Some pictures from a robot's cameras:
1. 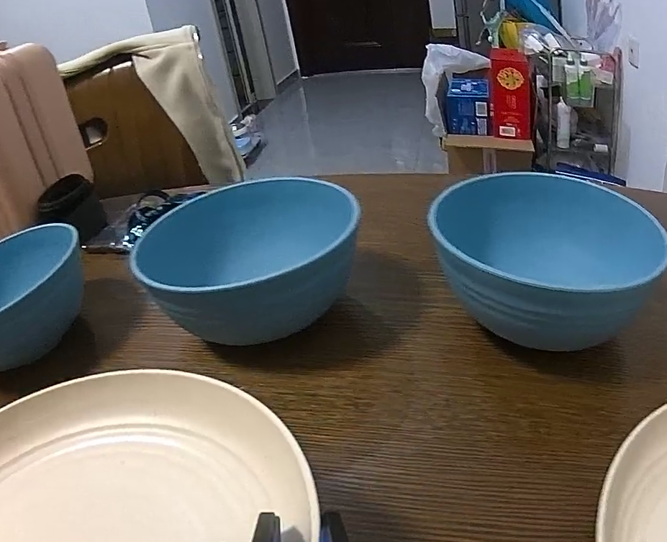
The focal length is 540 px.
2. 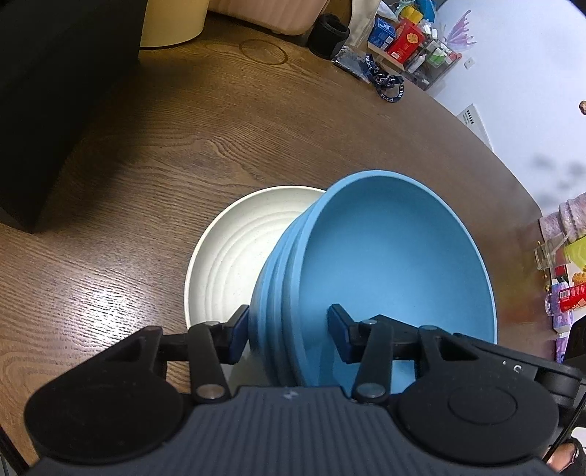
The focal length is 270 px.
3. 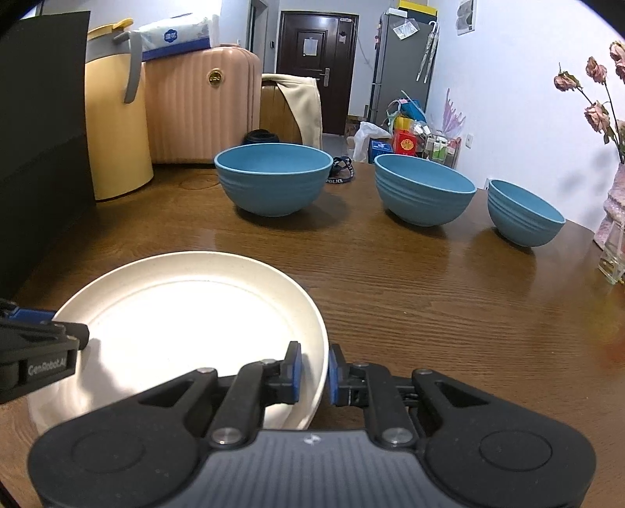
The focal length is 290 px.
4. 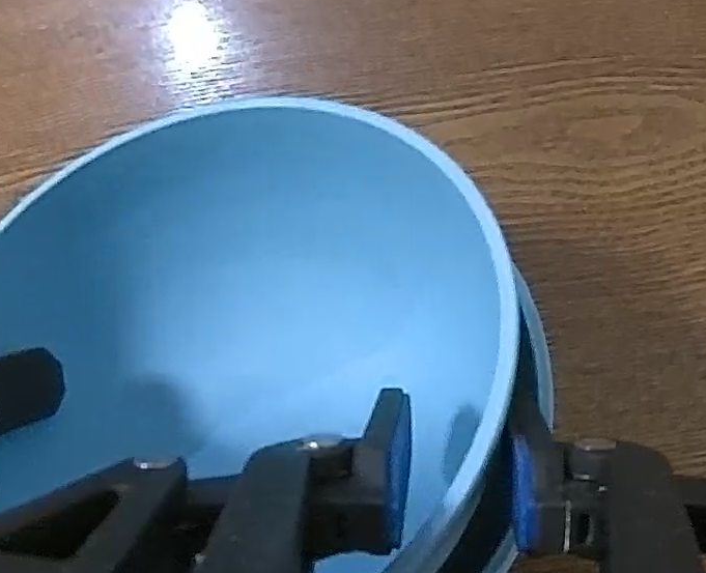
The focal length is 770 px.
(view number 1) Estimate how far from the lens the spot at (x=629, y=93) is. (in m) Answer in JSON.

{"value_m": 1.55}

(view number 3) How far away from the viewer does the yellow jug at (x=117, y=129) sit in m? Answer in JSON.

{"value_m": 0.34}

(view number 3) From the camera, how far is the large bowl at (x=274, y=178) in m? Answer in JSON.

{"value_m": 0.29}

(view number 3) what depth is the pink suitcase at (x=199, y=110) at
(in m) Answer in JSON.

{"value_m": 0.43}

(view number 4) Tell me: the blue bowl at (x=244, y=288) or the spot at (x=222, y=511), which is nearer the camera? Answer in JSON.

{"value": "spot at (x=222, y=511)"}

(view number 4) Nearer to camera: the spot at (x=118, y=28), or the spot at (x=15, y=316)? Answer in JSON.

{"value": "spot at (x=15, y=316)"}

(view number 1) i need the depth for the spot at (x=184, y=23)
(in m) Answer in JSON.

{"value_m": 2.84}

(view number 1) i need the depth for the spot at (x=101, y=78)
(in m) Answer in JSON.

{"value_m": 0.72}

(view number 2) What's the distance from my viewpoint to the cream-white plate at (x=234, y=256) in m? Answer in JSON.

{"value_m": 0.21}

